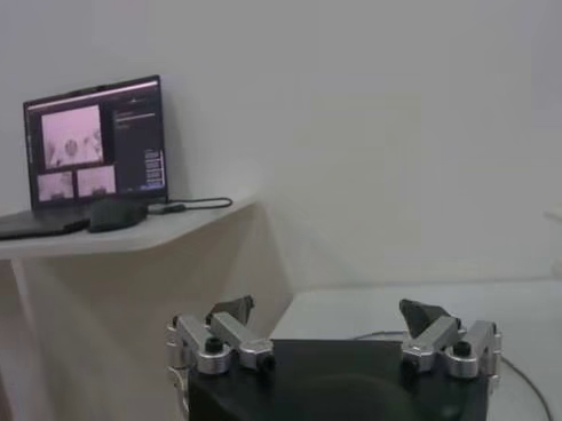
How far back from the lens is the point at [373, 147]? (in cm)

68.3 centimeters

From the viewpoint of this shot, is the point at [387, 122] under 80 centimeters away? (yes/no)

yes

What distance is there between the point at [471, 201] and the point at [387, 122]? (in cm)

20.7 centimeters

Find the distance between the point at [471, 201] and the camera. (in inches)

25.5 inches

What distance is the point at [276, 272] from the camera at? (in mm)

785 millimeters

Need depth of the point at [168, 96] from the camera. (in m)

0.790 meters

